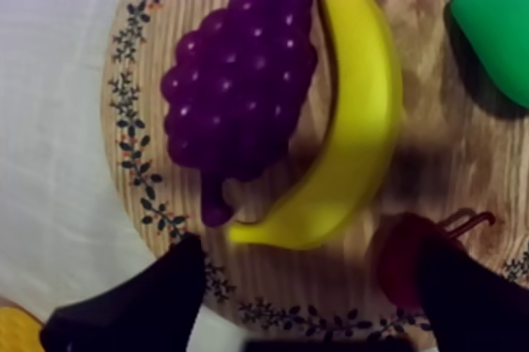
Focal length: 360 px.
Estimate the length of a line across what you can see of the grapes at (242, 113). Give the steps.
True span ≈ 6.3 cm
Endpoints: (167, 113), (299, 113)
Apparent span = 299 - 167 = 132 px
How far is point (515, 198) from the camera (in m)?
0.193
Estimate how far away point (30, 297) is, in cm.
26.1
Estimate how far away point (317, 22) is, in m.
0.188
